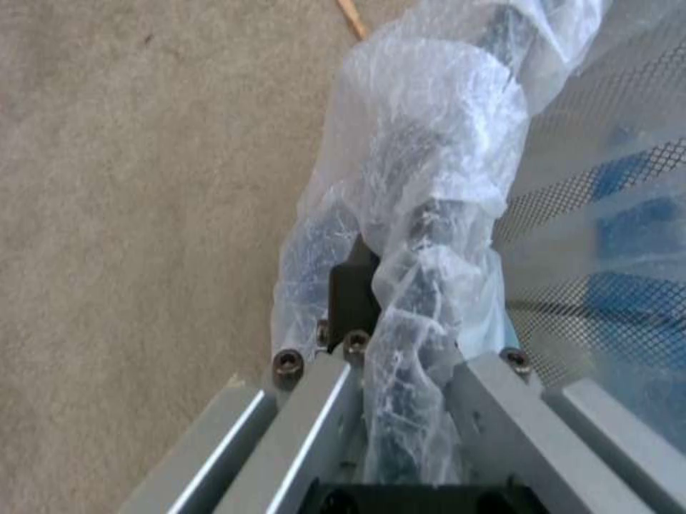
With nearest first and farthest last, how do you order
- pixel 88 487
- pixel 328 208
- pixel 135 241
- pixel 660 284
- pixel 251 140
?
pixel 328 208 < pixel 660 284 < pixel 88 487 < pixel 135 241 < pixel 251 140

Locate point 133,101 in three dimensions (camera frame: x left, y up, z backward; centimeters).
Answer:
(24.2, 13.7, -40.2)

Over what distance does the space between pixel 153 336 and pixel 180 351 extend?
0.098ft

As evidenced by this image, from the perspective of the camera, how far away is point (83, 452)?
330 mm

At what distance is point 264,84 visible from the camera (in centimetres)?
44.2

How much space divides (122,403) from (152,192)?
17.0cm

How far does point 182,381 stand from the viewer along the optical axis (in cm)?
35.9

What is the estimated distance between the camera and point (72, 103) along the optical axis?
38.8cm

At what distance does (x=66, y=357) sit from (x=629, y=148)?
1.538ft

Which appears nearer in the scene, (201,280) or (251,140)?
(201,280)

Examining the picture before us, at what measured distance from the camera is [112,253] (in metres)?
0.368

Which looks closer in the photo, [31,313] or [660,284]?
[660,284]

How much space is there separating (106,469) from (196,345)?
11.6cm

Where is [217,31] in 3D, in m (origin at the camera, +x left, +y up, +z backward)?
(0.158, 0.218, -0.442)

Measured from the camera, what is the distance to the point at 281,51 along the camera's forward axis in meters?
0.456

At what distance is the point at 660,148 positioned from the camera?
0.174 m

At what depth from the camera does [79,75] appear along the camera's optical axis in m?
0.395

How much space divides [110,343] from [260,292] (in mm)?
154

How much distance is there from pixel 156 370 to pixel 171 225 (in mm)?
118

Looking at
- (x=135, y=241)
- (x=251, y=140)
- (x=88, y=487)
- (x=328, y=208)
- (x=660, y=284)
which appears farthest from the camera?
(x=251, y=140)

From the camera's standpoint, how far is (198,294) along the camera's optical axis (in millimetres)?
379

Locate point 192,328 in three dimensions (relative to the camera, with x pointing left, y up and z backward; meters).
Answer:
(0.159, -0.056, -0.371)
